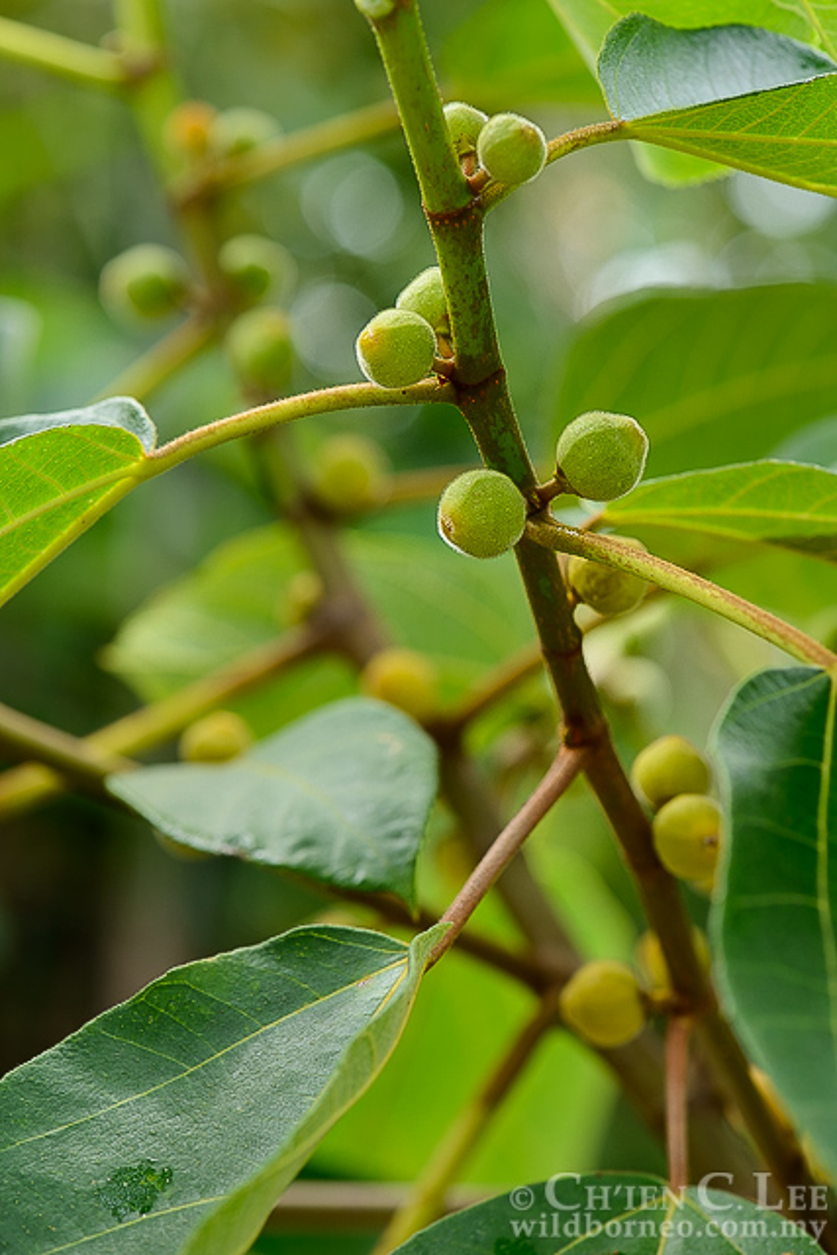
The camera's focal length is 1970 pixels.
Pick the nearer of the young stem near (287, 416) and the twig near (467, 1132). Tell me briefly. The young stem is closest.
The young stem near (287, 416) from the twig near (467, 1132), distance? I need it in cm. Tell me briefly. Roughly 12.4 cm in a straight line.
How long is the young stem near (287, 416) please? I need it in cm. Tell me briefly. About 3.6 cm.
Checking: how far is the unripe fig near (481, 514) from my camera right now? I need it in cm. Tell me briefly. 22.1 cm or so.
